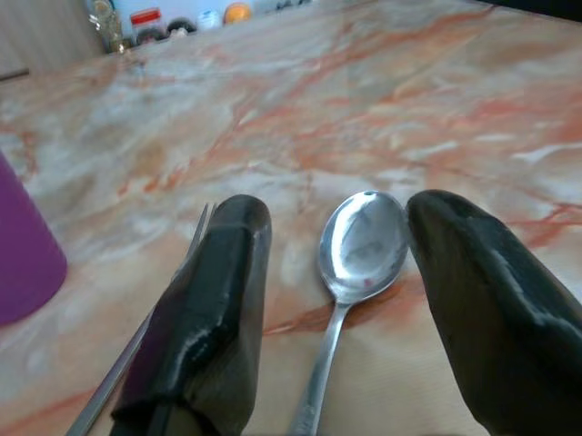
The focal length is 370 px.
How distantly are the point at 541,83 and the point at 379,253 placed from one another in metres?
0.23

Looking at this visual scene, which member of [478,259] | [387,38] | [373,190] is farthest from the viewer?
[387,38]

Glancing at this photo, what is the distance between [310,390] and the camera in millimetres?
133

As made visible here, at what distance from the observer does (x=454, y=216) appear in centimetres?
7.8

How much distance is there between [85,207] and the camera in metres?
0.27

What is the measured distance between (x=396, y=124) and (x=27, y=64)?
913mm

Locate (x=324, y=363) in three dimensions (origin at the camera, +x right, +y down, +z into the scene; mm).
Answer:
(12, 56, 140)

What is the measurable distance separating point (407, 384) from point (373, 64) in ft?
1.13

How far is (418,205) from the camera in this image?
94 mm

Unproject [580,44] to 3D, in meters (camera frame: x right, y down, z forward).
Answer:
(0.256, -0.154, 0.325)

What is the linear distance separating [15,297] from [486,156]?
27.0cm

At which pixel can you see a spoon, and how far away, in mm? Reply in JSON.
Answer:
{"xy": [364, 243], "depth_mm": 170}

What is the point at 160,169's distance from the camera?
0.29m

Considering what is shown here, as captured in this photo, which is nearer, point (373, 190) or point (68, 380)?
point (68, 380)

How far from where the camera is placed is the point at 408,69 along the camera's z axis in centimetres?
35.7

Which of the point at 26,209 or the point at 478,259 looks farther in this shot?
the point at 26,209

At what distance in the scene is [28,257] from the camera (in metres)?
0.18

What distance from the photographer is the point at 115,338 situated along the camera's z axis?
170 millimetres
